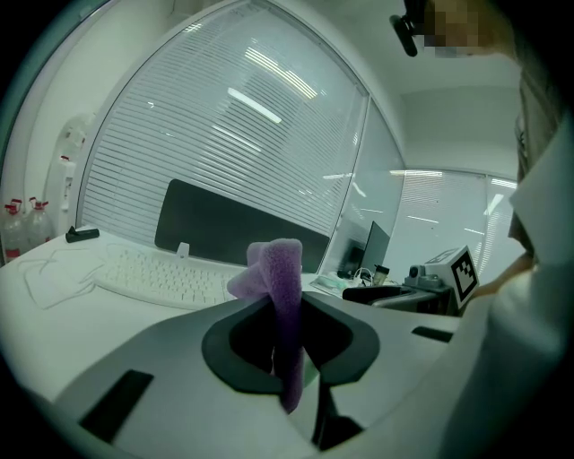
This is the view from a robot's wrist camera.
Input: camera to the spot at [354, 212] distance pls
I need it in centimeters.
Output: 93.2
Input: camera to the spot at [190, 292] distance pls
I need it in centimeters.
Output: 25.0
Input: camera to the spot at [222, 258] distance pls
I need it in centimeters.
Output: 48.2
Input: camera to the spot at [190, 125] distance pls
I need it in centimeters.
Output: 34.0
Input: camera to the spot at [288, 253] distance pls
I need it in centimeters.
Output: 9.1
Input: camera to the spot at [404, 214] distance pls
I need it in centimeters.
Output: 146.7
